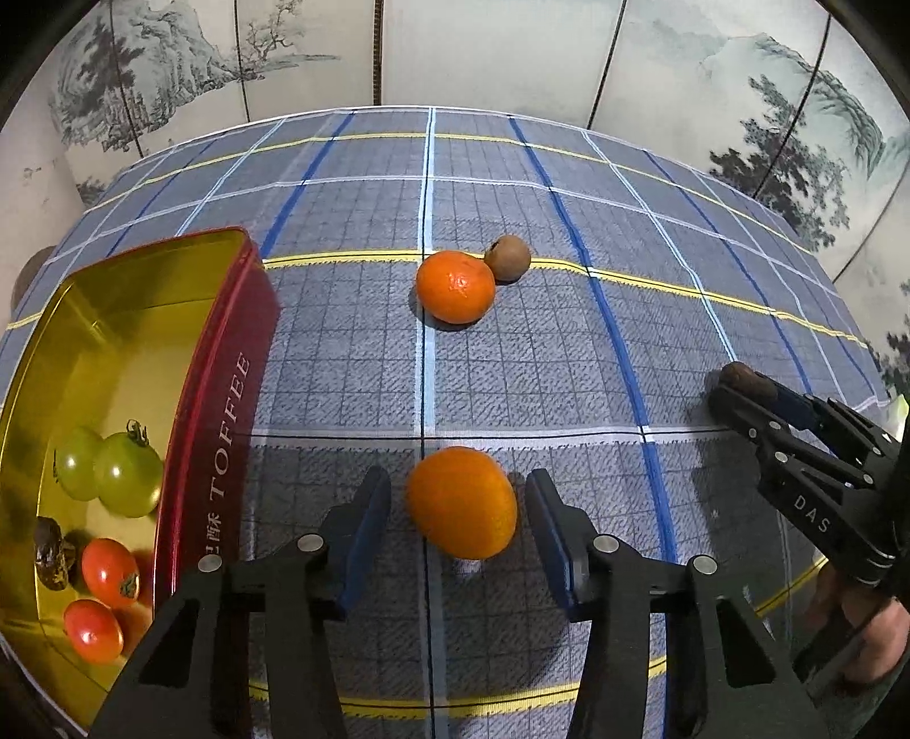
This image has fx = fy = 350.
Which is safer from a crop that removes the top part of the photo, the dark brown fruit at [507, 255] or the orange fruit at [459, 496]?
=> the orange fruit
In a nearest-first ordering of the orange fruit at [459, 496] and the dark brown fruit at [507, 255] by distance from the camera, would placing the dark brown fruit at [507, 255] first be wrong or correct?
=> wrong
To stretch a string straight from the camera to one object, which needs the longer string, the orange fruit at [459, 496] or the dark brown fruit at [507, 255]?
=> the dark brown fruit
